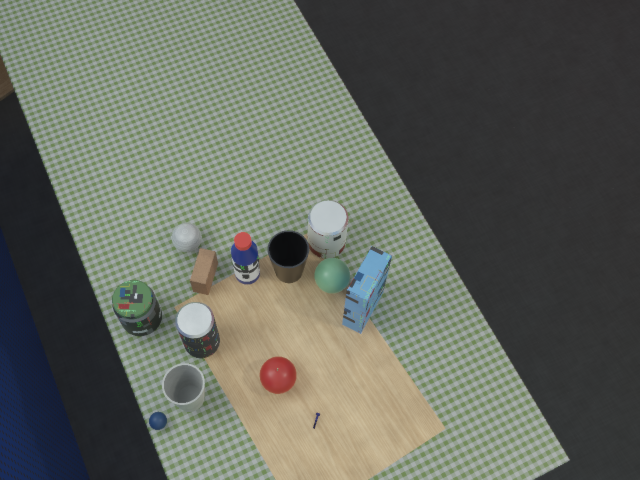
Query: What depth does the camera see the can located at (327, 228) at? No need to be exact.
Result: 1.5 meters
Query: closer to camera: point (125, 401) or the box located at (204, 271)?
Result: the box located at (204, 271)
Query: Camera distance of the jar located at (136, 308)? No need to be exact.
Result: 1.4 meters
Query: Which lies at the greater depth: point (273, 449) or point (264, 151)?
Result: point (264, 151)
